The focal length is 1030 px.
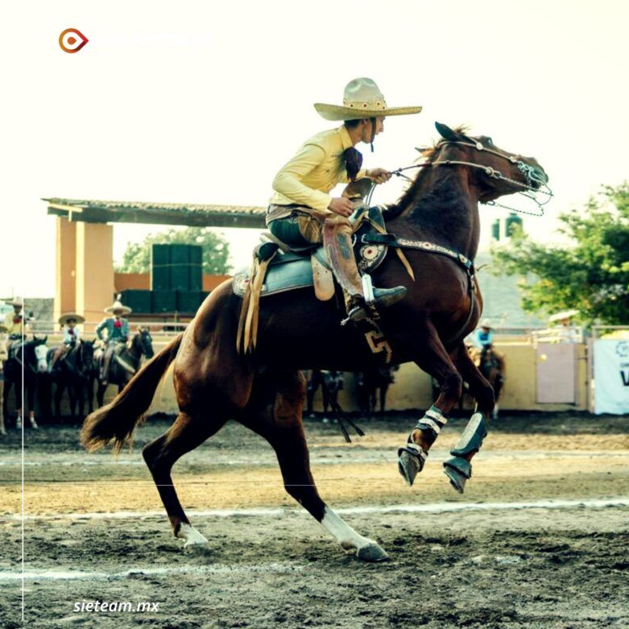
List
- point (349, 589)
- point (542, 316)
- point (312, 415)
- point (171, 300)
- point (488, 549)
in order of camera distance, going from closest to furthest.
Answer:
1. point (349, 589)
2. point (488, 549)
3. point (312, 415)
4. point (171, 300)
5. point (542, 316)

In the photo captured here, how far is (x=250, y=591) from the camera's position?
18.0ft

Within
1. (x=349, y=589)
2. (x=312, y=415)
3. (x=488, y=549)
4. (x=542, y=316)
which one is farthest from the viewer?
(x=542, y=316)

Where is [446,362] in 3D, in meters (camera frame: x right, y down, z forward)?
(0.83, 0.30, 6.45)

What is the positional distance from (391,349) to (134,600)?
2.40 metres

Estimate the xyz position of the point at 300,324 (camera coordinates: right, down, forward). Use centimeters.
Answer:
(-10, 7, 681)

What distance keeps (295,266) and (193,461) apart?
7.62 meters

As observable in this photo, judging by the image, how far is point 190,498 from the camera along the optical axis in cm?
962

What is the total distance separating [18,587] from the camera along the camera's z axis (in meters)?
5.55

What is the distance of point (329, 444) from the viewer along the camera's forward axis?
1697 centimetres

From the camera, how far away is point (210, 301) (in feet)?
23.9

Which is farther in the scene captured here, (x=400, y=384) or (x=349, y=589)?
(x=400, y=384)

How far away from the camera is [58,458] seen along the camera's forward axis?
14378 millimetres

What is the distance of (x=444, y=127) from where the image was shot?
24.0 ft

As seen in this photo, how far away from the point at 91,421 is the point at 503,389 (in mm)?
17634

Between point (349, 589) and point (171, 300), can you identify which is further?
point (171, 300)

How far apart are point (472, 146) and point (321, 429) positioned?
42.4 ft

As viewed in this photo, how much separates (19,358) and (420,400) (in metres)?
9.13

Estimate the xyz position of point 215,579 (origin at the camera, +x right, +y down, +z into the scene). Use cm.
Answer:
(-56, 149, 579)

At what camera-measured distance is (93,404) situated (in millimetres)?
22342

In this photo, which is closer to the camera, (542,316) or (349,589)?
(349,589)

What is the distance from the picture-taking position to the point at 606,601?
520 centimetres

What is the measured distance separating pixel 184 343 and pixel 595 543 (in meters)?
3.10
